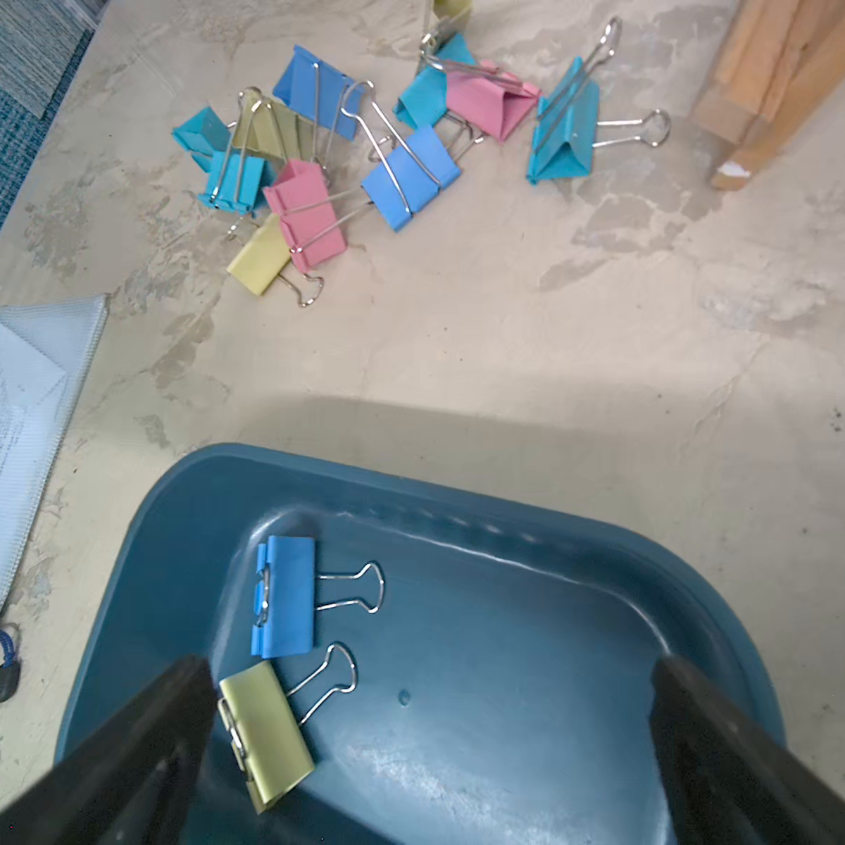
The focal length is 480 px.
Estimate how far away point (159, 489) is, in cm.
21.2
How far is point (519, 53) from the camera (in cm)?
30.1
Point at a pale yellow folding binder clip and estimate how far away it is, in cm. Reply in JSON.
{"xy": [270, 749], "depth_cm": 20.7}
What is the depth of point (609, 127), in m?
0.261
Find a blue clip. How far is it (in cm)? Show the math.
Pixel: (313, 83)
Endpoints: (308, 118), (337, 70)
Size in pixels = √((337 - 308)² + (118 - 70)²) = 56 px
Physical size ≈ 3.6 cm
Depth = focal length · physical size / size in pixels = 480 · 3.6 / 56 = 30.9 cm
